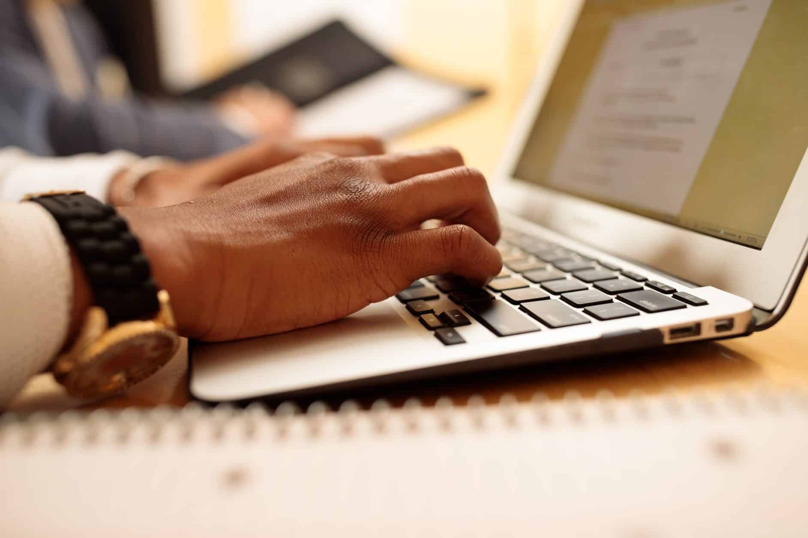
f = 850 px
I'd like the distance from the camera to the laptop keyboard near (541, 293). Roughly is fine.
32 cm
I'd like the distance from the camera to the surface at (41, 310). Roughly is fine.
26 cm
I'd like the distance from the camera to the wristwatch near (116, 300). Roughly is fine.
26 cm
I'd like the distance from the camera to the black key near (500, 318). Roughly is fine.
29 cm
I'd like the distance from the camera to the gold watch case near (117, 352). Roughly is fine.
26 cm
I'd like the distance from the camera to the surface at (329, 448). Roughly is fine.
22 cm
